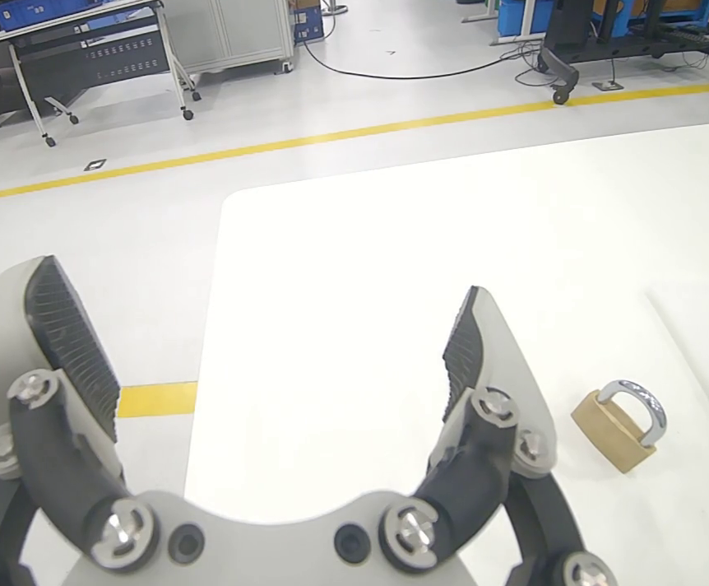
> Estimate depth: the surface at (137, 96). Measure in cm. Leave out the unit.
296
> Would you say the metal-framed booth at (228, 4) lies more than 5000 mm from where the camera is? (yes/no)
No
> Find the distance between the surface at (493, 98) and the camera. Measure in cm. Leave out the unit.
232
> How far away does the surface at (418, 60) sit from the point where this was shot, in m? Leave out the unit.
2.86
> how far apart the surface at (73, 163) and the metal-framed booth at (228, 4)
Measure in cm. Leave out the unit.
164
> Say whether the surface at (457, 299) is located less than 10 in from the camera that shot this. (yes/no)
No
